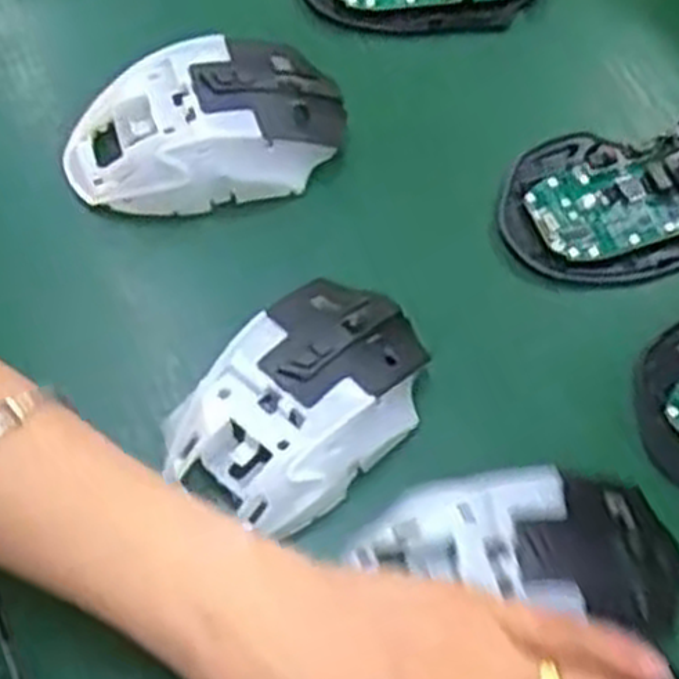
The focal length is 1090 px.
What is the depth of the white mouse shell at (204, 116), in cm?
45.4
